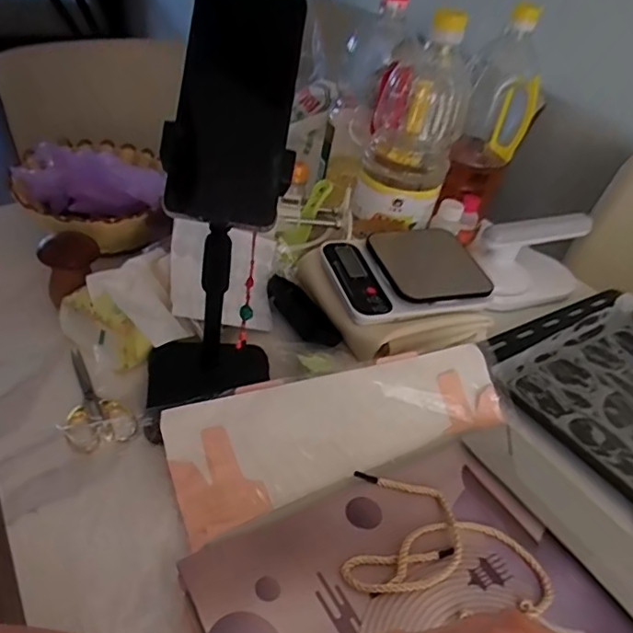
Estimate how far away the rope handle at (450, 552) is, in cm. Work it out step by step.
Endpoints: (341, 565), (553, 597)
Physical size: about 16.8 cm
Size in the image = sqrt((553 - 341)^2 + (597 - 565)^2) = 214 px
Focal length: about 550 px
Depth = focal length * physical size / size in the image = 550 * 16.8 / 214 = 43.2 cm
